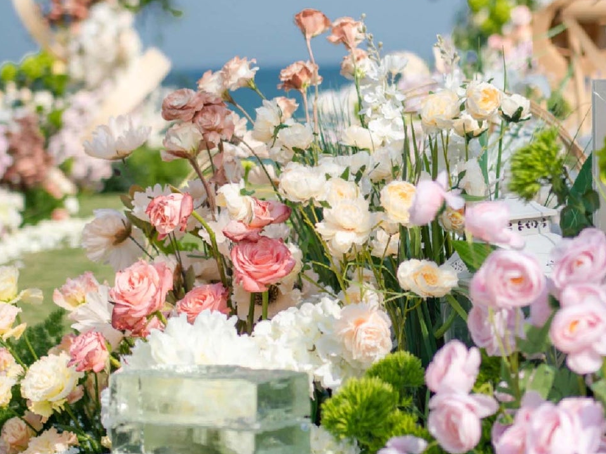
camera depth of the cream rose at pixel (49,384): 5.8 ft.
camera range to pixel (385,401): 4.8 ft.
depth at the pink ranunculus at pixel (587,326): 4.1 ft.
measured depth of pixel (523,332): 4.4 ft.
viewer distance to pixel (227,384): 4.8 ft.
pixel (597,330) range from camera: 4.1 ft.
